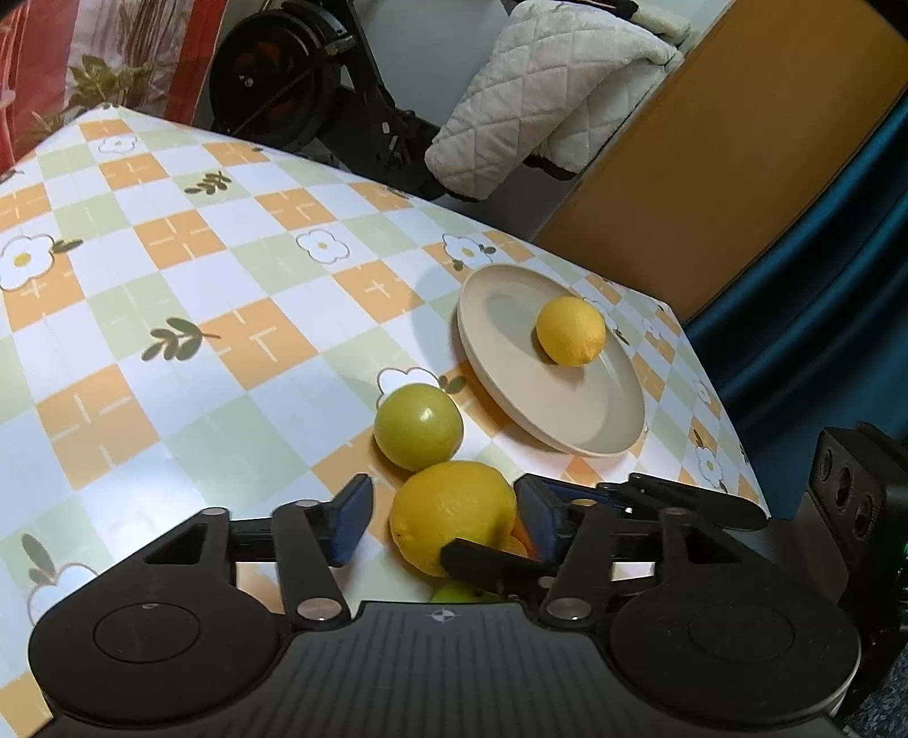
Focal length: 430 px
Q: Between the beige plate at 588,411 and the green round fruit at 417,429, what's closest to the camera?
A) the green round fruit B) the beige plate
A: A
Q: What distance is the white quilted cloth at 568,70 from the camera at?
A) 58 cm B) 38 cm
A: A
Q: From this photo, how wide is the large yellow lemon at 572,334?
A) 6 cm B) 3 cm
A: A
Q: Tell me the distance between the camera and the large yellow lemon at 572,334.
A) 76 cm B) 50 cm C) 33 cm D) 21 cm
A: C
